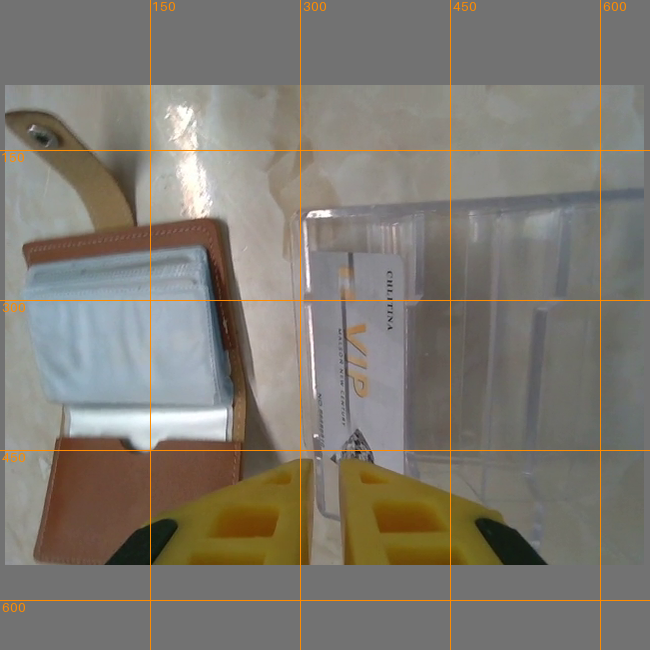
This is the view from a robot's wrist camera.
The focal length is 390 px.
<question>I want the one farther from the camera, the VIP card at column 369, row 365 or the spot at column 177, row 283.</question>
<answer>the spot at column 177, row 283</answer>
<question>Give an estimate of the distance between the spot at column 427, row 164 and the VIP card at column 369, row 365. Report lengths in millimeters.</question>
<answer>around 77 millimetres</answer>
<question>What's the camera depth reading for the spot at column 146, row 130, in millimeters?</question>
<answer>around 164 millimetres</answer>
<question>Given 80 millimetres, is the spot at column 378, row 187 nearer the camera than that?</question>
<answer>no</answer>
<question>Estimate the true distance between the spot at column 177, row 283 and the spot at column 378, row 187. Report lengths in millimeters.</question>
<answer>around 91 millimetres</answer>
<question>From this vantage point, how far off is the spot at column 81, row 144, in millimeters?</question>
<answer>around 148 millimetres</answer>
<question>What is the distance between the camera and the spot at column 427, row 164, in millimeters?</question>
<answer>around 143 millimetres</answer>
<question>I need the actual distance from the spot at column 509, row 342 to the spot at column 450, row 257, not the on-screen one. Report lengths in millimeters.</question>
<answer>around 40 millimetres</answer>
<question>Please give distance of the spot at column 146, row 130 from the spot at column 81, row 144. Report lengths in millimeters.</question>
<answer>around 27 millimetres</answer>
